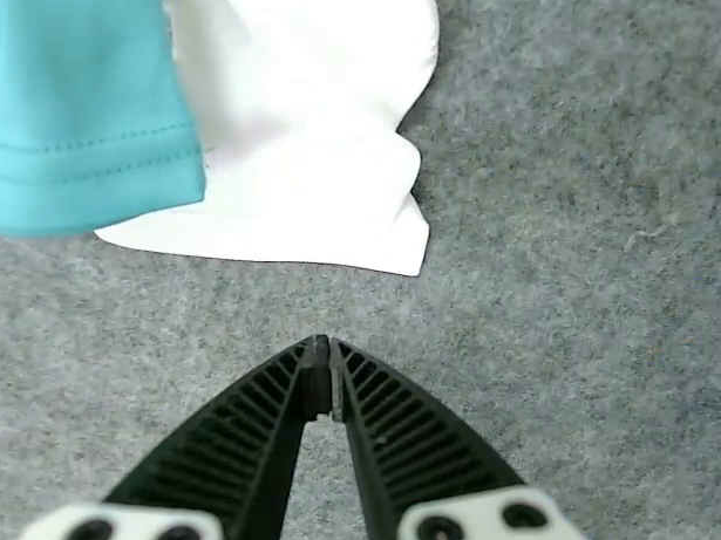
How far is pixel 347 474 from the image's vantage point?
225 millimetres

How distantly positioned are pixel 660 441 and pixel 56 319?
0.240 meters

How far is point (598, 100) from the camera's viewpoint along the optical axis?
0.165m

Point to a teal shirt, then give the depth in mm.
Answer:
(84,107), 114 mm

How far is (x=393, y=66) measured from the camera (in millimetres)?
154

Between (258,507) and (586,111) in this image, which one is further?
(586,111)

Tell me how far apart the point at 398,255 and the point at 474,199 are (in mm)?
31

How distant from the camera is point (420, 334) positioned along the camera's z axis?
198 mm

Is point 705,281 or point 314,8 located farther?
point 705,281

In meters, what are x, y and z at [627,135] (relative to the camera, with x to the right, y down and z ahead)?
(0.084, -0.043, 0.170)

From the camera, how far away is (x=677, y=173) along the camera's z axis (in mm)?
175

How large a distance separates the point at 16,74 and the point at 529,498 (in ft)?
0.402

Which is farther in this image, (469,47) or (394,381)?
(469,47)

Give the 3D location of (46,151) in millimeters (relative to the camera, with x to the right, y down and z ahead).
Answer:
(-67, -25, 113)

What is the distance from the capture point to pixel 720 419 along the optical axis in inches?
8.56

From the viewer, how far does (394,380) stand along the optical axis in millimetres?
111

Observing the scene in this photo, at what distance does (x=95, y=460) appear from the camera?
0.220 metres

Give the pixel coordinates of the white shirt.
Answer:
(307, 143)

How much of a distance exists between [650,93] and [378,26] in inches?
3.39
